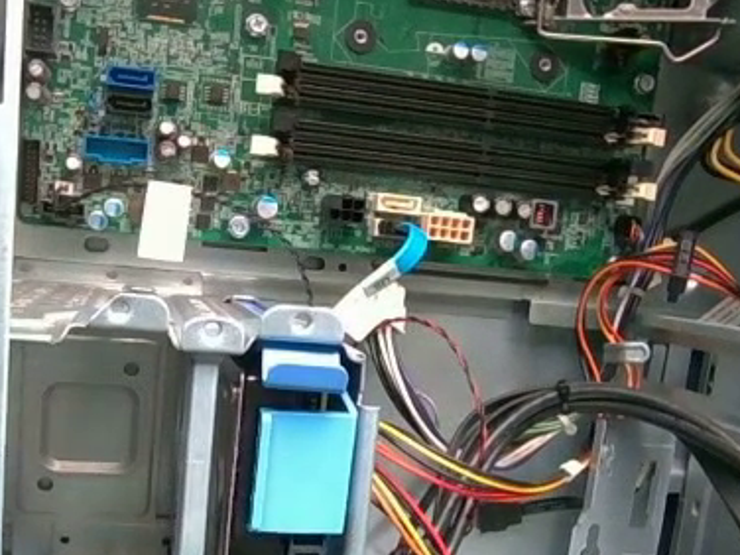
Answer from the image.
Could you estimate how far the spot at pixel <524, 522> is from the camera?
352 mm

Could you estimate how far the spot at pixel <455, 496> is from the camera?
274 mm

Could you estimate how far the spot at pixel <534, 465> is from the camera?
353 mm

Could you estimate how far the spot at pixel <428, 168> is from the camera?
308 mm

